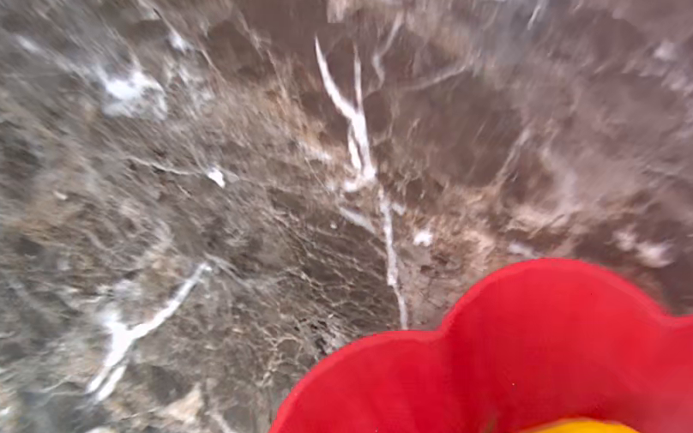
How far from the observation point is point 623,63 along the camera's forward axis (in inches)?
12.55

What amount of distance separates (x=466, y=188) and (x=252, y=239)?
10.5cm

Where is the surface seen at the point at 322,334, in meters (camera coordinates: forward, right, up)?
(0.257, -0.010, -0.051)

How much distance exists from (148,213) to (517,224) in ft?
0.569

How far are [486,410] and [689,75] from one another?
8.33 inches

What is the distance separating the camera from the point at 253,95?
31.5 centimetres

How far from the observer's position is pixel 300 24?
0.334 meters

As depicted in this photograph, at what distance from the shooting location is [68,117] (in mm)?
312

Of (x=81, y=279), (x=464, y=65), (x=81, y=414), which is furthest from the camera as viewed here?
(x=464, y=65)

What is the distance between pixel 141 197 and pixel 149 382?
84 mm

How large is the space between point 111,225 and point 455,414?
17.7 cm

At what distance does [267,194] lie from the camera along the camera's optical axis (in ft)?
0.948

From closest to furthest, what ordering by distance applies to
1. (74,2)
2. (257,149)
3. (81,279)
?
1. (81,279)
2. (257,149)
3. (74,2)

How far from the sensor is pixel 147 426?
0.794 ft

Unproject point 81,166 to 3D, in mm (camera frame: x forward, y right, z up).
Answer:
(299, -123, 18)

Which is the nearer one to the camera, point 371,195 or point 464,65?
point 371,195

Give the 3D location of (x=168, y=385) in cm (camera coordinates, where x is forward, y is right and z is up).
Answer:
(24.9, -7.5, -6.9)

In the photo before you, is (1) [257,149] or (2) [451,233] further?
(1) [257,149]

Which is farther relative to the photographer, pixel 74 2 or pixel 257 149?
pixel 74 2

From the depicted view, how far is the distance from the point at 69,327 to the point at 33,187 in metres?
0.069

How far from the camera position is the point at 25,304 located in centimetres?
26.9

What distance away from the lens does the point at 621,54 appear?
1.054 feet

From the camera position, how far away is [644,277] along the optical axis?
0.870 ft
